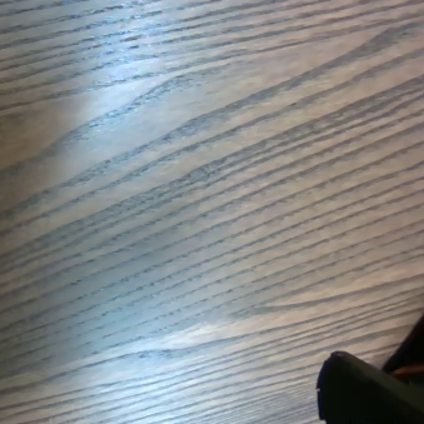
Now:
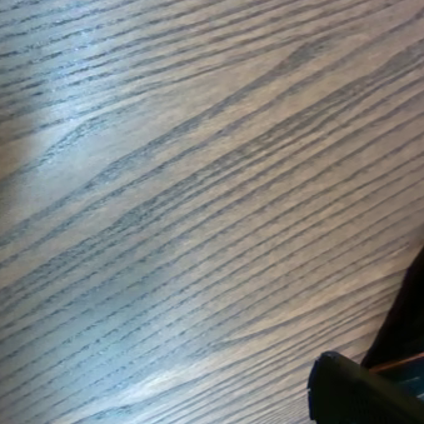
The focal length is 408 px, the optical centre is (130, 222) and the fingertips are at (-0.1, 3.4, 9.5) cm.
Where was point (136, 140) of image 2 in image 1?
[216, 101]
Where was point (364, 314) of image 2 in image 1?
[406, 304]
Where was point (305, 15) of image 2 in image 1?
[394, 1]
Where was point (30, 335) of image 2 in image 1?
[93, 268]
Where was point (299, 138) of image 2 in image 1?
[369, 120]
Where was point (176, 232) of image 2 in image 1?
[239, 193]
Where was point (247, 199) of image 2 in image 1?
[309, 172]
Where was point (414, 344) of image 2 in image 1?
out of view
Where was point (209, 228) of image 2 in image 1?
[270, 194]
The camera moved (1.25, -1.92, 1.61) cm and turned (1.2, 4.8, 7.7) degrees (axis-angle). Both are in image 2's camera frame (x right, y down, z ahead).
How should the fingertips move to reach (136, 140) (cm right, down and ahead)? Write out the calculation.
Same point in image 1: (216, 101)
Lens distortion: small
With the camera's turn undone = (216, 101) rotated by (-1.2, -4.8, -7.7) degrees = (165, 104)
Parallax in y = 104 - 140 = -36 px
Pixels from centre = 104 - 222 = -118 px
Depth = (focal length · move down - pixels from centre · move ahead) / parallax = (408 · (-1.92) - (-118) · 1.61) / (-36) = (-783.36 - (-189.98)) / (-36) = -593.38 / (-36) = 16.5 cm
Right of the camera = (x - centre x) · depth / focal length = (136 - 130) · 16.5 / 408 = 0.2 cm
Down from the camera = (y - centre y) · depth / focal length = (140 - 222) · 16.5 / 408 = -3.3 cm
From the fingertips = (right, down, depth) - fingertips = (0.2, -3.3, 16.5) - (-0.1, 3.4, 9.5) = (0.3, -6.7, 7.0) cm
Between the fingers? no
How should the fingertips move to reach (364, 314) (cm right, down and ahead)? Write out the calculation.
Same point in image 1: (406, 304)
Lens distortion: small
With the camera's turn undone = (406, 304) rotated by (-1.2, -4.8, -7.7) degrees = (368, 275)
Parallax in y = 275 - 314 = -39 px
Pixels from centre = 275 - 222 = 53 px
Depth = (focal length · move down - pixels from centre · move ahead) / parallax = (408 · (-1.92) - 53 · 1.61) / (-39) = (-783.36 - 85.33) / (-39) = -868.69 / (-39) = 22.3 cm
Right of the camera ≈ 13.0 cm
Down from the camera ≈ 5.1 cm
From the fingertips = (right, down, depth) - fingertips = (13.0, 5.1, 22.3) - (-0.1, 3.4, 9.5) = (13.1, 1.7, 12.8) cm
Between the fingers? no
